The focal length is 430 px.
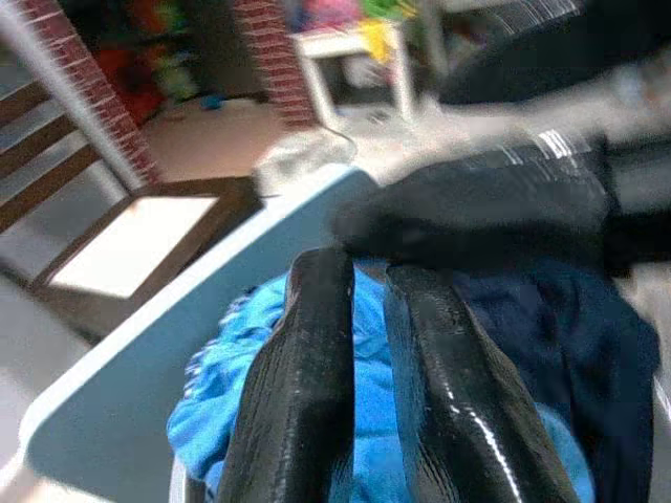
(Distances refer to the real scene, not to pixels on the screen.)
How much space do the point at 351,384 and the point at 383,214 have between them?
42mm

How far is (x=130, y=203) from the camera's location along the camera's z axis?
101.7 cm

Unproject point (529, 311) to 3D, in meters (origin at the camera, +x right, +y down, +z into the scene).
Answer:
(0.139, 0.045, 0.305)

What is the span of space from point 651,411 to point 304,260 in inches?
10.47

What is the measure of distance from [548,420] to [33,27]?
4.074 ft

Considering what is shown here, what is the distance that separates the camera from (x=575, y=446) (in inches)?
8.84

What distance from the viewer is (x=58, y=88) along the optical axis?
1006 mm

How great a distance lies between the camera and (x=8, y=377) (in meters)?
0.96

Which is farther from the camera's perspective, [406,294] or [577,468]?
[577,468]

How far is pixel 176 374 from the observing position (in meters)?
0.36

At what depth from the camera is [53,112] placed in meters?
1.00

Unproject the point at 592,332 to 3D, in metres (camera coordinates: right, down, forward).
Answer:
(0.175, 0.057, 0.288)

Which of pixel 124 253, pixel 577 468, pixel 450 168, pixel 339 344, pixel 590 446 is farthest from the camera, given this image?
pixel 124 253

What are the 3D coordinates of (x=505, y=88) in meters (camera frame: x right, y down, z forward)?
(0.058, -0.055, 0.144)

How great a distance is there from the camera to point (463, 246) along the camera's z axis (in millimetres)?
88

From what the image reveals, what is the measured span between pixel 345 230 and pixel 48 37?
1.21 meters

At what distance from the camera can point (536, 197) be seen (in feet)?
0.26

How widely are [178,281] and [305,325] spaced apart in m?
0.33

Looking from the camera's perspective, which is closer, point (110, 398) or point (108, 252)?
point (110, 398)

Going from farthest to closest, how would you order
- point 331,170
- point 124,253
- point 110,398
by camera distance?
point 124,253 > point 331,170 > point 110,398

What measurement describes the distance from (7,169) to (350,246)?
3.498ft

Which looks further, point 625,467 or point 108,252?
point 108,252

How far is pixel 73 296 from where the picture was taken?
0.81 metres
